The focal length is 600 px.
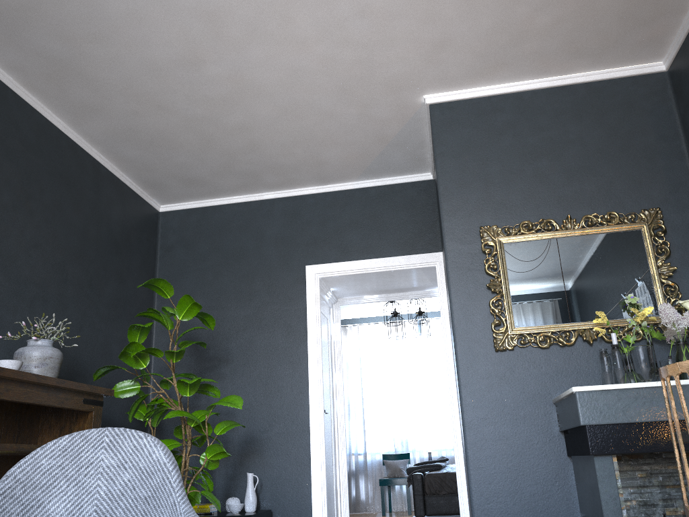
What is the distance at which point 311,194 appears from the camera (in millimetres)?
5233

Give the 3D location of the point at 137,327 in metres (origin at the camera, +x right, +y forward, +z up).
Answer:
(-1.35, 3.88, -0.39)

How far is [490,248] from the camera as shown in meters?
3.59

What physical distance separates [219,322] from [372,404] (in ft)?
15.0

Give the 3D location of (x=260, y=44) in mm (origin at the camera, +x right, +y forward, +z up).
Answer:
(-487, 3440, 1287)

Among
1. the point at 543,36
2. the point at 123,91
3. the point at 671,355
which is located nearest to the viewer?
the point at 671,355

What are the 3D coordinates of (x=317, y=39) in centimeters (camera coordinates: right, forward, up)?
(-16, 342, 131)

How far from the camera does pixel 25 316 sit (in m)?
3.57

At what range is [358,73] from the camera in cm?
374

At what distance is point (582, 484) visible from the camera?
2.99 meters

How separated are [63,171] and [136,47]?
115 centimetres

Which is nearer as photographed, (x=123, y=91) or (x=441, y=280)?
(x=123, y=91)

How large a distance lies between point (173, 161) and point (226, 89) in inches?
42.5

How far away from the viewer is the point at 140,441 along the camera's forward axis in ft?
5.38

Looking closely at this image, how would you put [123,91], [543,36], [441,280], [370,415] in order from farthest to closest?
[370,415], [441,280], [123,91], [543,36]

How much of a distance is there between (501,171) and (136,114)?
8.08ft

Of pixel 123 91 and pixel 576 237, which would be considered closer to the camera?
pixel 576 237

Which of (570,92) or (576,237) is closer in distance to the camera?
(576,237)

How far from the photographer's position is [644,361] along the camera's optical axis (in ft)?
10.1

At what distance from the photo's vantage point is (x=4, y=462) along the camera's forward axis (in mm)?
3225

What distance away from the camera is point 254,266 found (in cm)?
513

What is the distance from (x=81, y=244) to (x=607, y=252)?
347 cm

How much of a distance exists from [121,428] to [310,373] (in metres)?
3.09
